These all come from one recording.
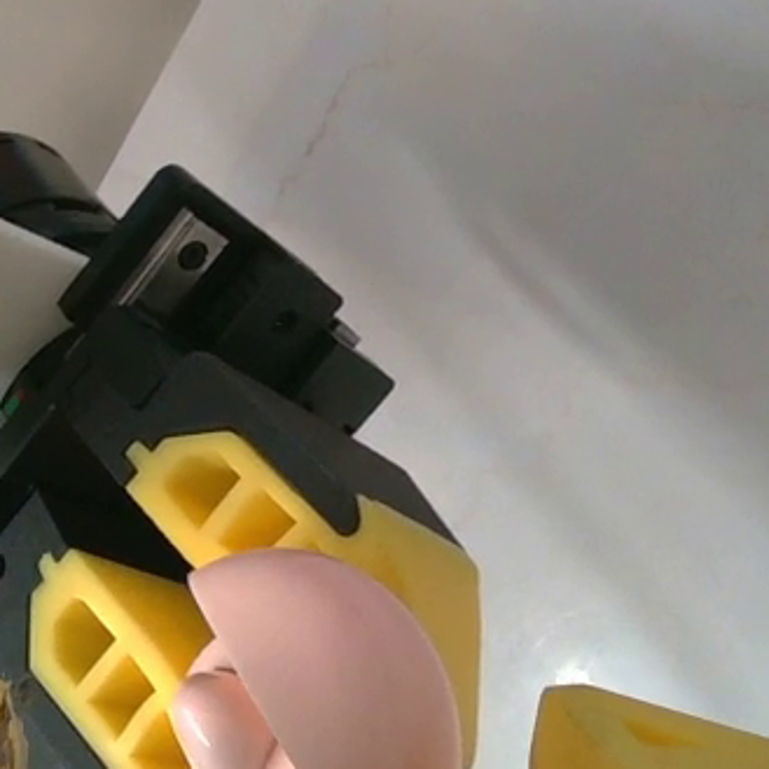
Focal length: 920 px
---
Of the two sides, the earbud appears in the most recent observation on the left.
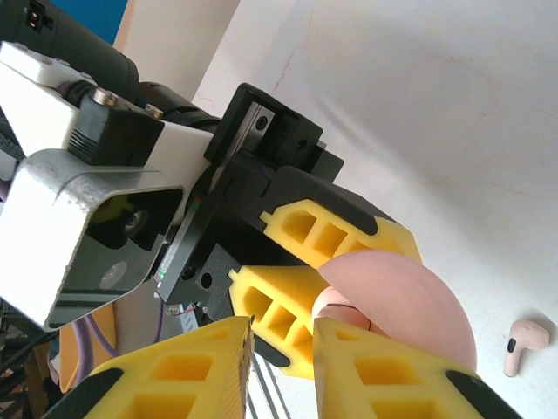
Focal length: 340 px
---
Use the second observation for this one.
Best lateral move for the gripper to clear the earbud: left.
